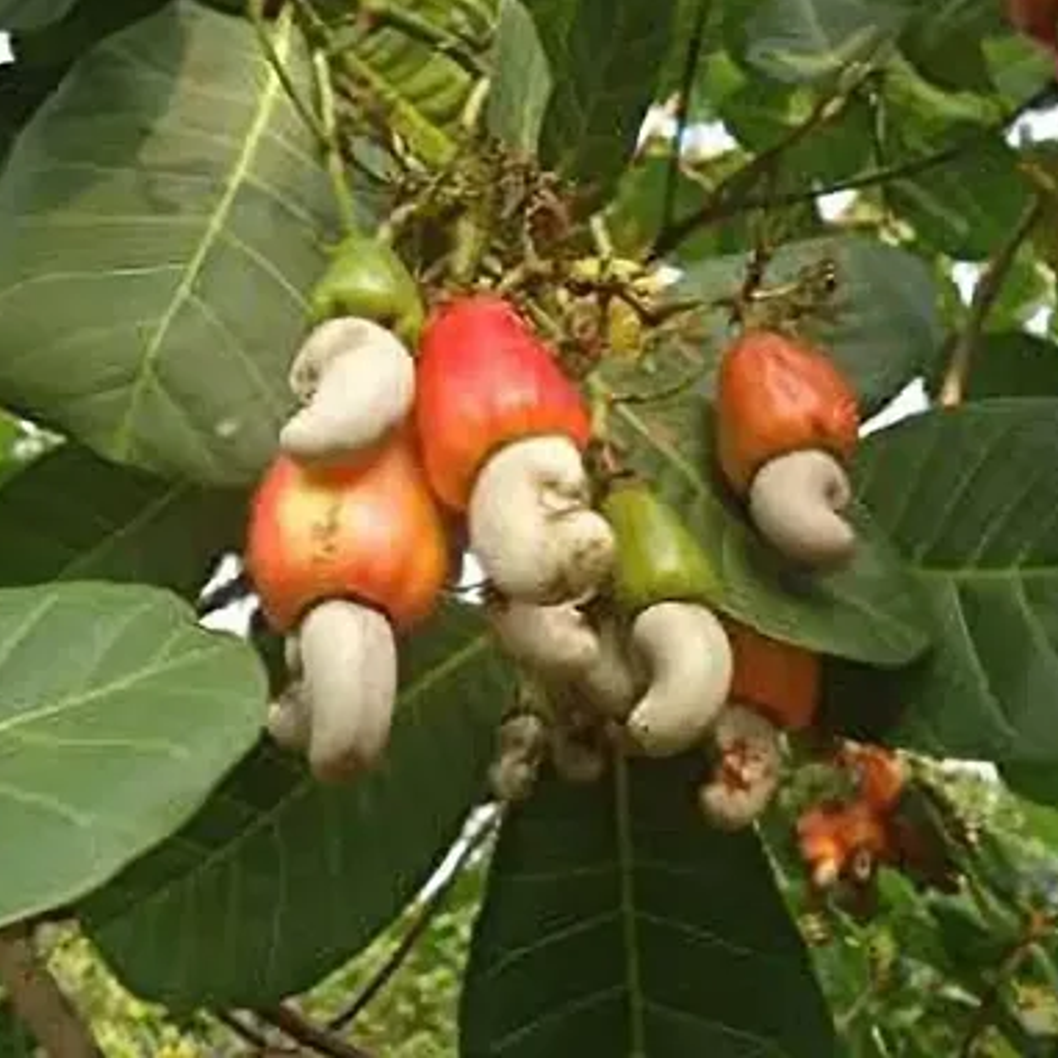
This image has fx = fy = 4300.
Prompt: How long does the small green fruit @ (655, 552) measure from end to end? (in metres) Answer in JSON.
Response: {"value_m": 0.02}

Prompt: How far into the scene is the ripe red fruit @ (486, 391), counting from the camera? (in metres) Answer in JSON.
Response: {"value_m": 0.74}

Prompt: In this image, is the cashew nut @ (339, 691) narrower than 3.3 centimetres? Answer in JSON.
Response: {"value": true}

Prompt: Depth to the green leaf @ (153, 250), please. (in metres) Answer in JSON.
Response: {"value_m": 0.84}

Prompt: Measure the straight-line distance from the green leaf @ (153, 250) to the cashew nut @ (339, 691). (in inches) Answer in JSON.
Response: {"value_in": 6}

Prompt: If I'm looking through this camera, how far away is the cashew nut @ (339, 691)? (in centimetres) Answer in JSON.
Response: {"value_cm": 72}

